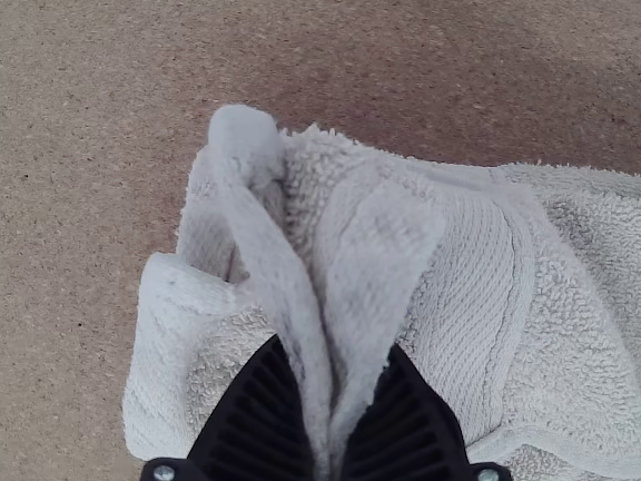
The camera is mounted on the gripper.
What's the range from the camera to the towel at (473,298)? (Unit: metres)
0.167
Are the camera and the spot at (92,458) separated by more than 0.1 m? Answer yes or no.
yes
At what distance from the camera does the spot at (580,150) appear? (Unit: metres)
0.194
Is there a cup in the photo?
No, there isn't.
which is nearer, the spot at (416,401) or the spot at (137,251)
spot at (416,401)
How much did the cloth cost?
Can't tell from the photo.
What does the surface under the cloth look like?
It is brownish with a fine speckled pattern.
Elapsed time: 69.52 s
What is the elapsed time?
69.52 s
